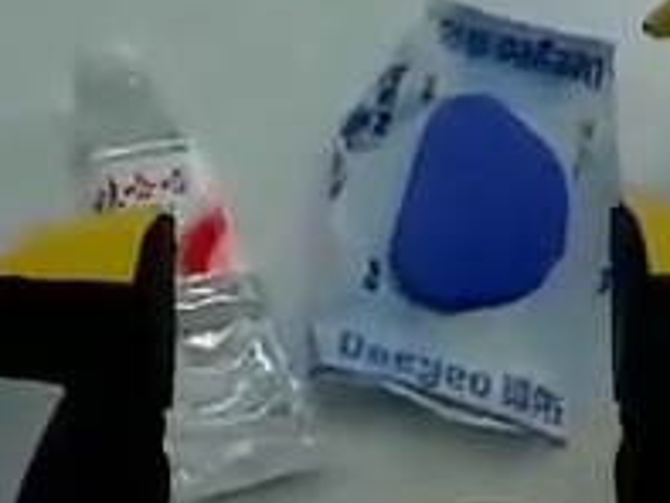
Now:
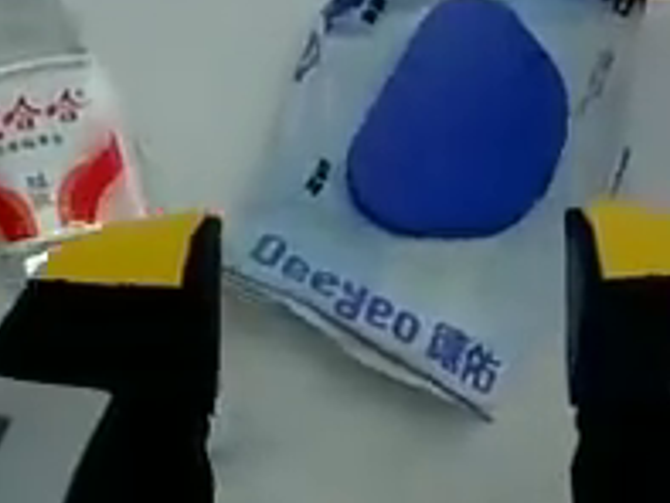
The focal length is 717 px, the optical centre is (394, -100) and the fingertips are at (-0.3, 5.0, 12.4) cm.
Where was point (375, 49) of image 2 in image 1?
[391, 157]
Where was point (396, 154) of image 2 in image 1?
[429, 241]
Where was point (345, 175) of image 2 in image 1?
[392, 268]
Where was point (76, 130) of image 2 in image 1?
[187, 200]
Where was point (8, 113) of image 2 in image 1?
[128, 187]
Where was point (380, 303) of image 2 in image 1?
[454, 369]
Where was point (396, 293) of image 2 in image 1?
[464, 359]
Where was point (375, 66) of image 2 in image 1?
[395, 171]
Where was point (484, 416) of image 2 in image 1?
[559, 443]
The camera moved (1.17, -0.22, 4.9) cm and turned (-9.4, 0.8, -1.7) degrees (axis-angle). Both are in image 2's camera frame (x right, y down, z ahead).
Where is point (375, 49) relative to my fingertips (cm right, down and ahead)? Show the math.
Same point in image 1: (391, 157)
Lens distortion: too large to triangulate
Depth ≈ 27.4 cm
Right of the camera = (x − centre x) × depth / focal length = (375 − 394) × 27.4 / 717 = -0.7 cm
Down from the camera = (y − centre y) × depth / focal length = (49 − (-100)) × 27.4 / 717 = 5.7 cm
Offset = (right, down, depth) − fingertips = (-0.7, 5.7, 27.4) − (-0.3, 5.0, 12.4) = (-0.4, 0.7, 15.0) cm
Between the fingers? no
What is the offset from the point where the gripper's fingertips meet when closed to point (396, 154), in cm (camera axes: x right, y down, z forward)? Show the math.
Same point in image 1: (429, 241)
Lens distortion: too large to triangulate
Depth ≈ 24.2 cm
Right of the camera ≈ 0.1 cm
Down from the camera ≈ 9.0 cm
Offset = (right, down, depth) − fingertips = (0.1, 9.0, 24.2) − (-0.3, 5.0, 12.4) = (0.4, 4.0, 11.8) cm
Between the fingers? no
